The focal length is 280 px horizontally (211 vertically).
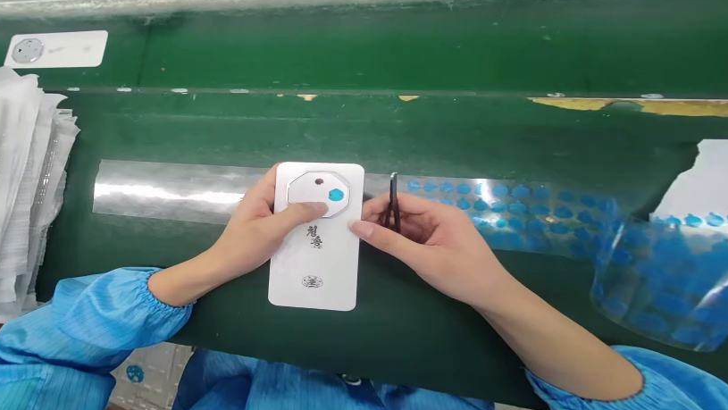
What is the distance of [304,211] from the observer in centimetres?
22.3

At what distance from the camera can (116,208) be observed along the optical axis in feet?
0.872

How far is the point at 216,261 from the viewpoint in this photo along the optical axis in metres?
0.217

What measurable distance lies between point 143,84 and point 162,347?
82.1 centimetres

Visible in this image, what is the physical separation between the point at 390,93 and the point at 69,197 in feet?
1.392

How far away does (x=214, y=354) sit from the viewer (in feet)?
1.180

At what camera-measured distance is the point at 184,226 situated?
0.290m

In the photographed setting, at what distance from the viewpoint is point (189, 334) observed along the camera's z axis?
28.7 cm

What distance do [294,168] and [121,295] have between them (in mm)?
224

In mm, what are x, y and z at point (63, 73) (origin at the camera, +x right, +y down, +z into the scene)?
(-387, -237, 247)

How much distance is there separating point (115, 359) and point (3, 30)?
23.84 inches

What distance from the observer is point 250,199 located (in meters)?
0.227

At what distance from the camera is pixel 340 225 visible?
0.866 feet

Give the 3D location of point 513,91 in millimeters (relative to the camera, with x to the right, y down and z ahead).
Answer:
(149, -163, 378)

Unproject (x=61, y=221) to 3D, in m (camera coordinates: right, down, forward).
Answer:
(-0.360, 0.036, 0.250)

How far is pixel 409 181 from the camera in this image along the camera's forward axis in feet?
1.135

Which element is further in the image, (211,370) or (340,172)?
(211,370)

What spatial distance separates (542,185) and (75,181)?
1.679 feet

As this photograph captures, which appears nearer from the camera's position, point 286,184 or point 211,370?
point 286,184

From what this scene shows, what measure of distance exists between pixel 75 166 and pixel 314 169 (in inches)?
12.24
